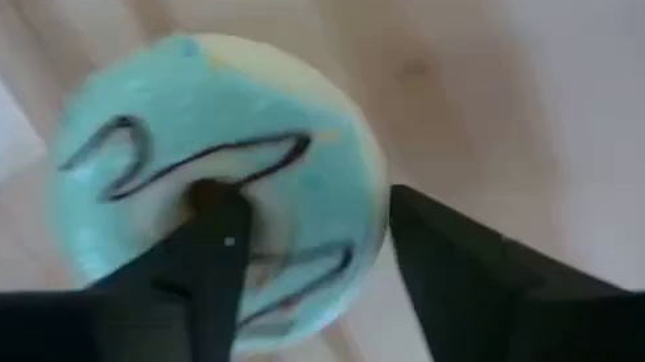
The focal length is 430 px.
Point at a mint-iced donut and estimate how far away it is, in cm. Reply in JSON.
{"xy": [213, 132], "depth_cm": 8.3}
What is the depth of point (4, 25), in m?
0.109
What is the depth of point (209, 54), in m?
0.081
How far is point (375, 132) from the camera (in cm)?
11.1
